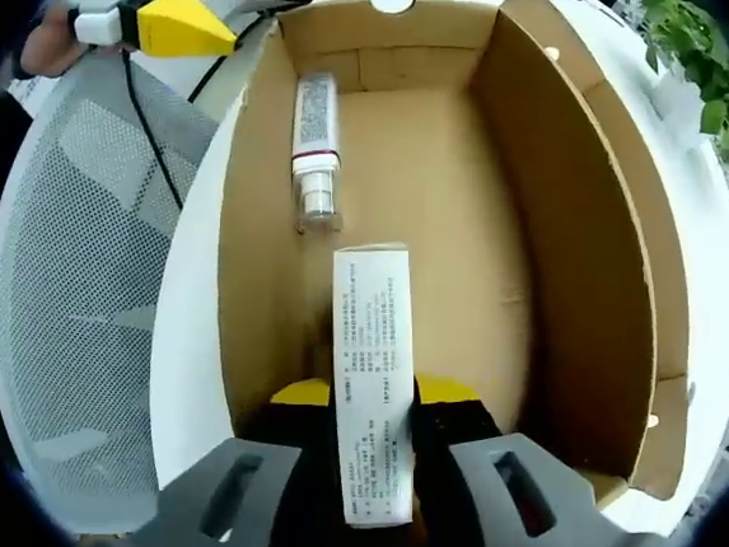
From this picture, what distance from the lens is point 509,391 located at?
0.453 feet

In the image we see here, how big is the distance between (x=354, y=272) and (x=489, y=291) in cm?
9.6

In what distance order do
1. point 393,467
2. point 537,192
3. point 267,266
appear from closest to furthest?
point 393,467 < point 267,266 < point 537,192

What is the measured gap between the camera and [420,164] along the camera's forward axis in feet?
0.55

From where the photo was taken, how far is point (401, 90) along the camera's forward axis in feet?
0.60

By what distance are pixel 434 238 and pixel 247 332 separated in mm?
118

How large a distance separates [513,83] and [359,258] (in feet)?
0.51

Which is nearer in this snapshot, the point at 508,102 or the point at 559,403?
the point at 559,403

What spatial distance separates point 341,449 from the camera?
81 mm

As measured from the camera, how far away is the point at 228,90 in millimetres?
1173

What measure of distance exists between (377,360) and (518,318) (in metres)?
0.11

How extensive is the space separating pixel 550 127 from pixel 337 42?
0.482ft

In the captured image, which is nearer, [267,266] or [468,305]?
[267,266]

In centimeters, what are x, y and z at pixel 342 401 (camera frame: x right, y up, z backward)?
(-0.8, -4.5, -8.6)

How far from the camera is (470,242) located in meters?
0.16

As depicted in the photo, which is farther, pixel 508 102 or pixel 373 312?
pixel 508 102

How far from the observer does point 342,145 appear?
176mm

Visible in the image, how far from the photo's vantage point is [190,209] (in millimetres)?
178

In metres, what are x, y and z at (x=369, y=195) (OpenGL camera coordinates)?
(0.003, 0.050, -0.166)

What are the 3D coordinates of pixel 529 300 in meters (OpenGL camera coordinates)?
(0.105, -0.019, -0.147)

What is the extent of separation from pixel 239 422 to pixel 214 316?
11.3 cm

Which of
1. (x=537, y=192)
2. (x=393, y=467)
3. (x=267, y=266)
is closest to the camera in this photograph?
(x=393, y=467)

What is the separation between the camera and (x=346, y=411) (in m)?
0.09
